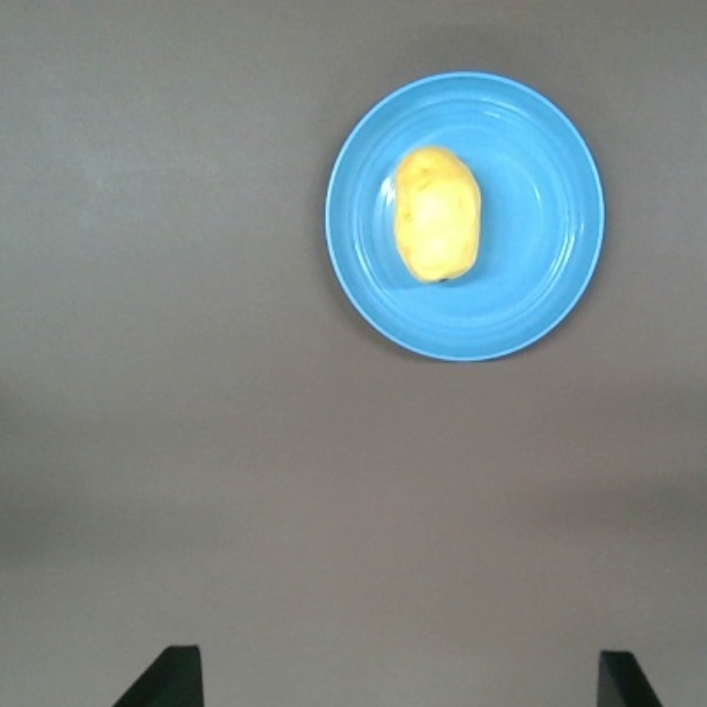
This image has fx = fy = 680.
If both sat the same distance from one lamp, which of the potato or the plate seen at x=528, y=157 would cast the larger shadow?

the plate

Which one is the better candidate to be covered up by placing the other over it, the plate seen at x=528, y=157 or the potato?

the potato

